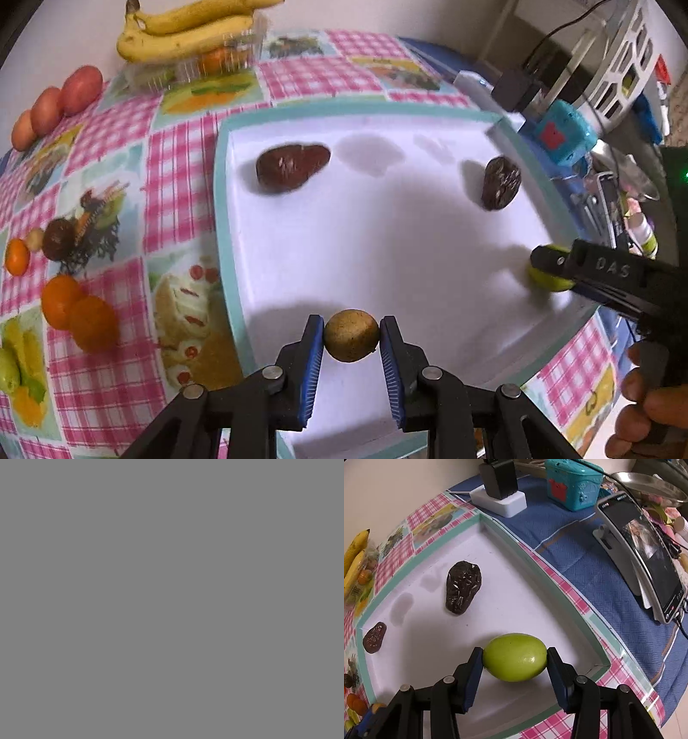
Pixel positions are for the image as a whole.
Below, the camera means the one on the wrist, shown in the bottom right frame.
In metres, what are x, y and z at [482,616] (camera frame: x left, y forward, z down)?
(0.035, 0.156, 0.018)

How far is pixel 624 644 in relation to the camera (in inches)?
4.86

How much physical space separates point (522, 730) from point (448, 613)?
5.65 inches

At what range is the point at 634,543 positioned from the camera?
119mm

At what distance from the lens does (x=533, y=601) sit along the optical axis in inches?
6.07

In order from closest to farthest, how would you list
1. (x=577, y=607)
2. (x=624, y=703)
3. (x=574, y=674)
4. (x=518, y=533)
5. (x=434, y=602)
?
(x=624, y=703) → (x=574, y=674) → (x=577, y=607) → (x=434, y=602) → (x=518, y=533)

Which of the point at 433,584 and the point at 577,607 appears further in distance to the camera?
the point at 433,584

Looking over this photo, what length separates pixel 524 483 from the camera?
27.9cm

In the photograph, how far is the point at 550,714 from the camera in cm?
9.0

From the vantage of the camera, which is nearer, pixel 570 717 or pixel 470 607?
pixel 570 717

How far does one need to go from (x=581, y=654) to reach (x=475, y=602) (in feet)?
0.399

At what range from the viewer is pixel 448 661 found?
14.1 cm

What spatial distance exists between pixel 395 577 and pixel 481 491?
0.214 metres

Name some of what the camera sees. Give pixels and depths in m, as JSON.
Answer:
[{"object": "green oval fruit", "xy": [514, 657], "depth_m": 0.098}, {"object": "charger", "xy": [499, 488], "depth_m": 0.185}]

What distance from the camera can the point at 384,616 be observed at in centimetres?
18.2

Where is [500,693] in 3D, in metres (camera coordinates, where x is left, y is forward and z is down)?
(0.014, 0.123, 0.088)

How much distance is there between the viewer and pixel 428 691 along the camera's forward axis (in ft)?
0.210

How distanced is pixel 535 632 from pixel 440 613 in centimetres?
11.2
